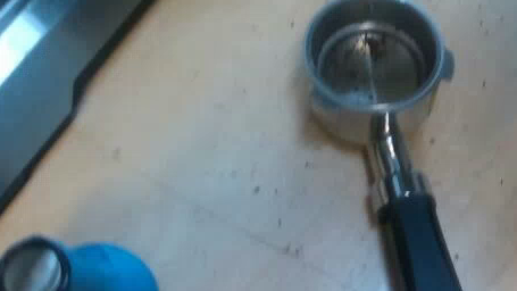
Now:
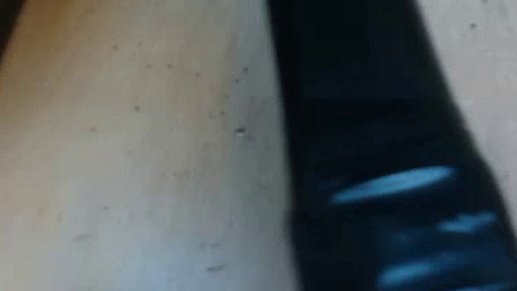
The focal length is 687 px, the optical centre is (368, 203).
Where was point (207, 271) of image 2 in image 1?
[305, 164]
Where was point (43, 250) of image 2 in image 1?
[189, 105]
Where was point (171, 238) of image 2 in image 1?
[286, 130]
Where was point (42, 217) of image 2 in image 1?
[195, 80]
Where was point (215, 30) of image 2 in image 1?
out of view
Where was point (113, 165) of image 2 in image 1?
[259, 60]
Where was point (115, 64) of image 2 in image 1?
out of view
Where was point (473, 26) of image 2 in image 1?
out of view
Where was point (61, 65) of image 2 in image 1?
out of view
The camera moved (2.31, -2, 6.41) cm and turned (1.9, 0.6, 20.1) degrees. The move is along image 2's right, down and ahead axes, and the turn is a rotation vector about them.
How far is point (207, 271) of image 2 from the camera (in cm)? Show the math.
Same point in image 1: (305, 164)
Lens distortion: small
Without the rotation = (305, 164) rotated by (-1.9, -0.6, -20.1) degrees = (292, 212)
Shift in x = 292 − 207 = 85 px
Pixels from centre = 292 − 368 = -76 px
Depth = (focal length × move right − pixels from centre × move ahead) ÷ shift = (687 × 2.31 − (-76) × 6.41) ÷ 85 = (1586.97 − (-487.16)) ÷ 85 = 2074.13 ÷ 85 = 24.4 cm
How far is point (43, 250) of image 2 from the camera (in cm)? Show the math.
Same point in image 1: (189, 105)
Lens distortion: small
Without the rotation = (189, 105) rotated by (-1.9, -0.6, -20.1) degrees = (163, 196)
Shift in x = 163 − 43 = 120 px
Pixels from centre = 163 − 368 = -205 px
Depth = (focal length × move right − pixels from centre × move ahead) ÷ shift = (687 × 2.31 − (-205) × 6.41) ÷ 120 = (1586.97 − (-1314.05)) ÷ 120 = 2901.02 ÷ 120 = 24.2 cm
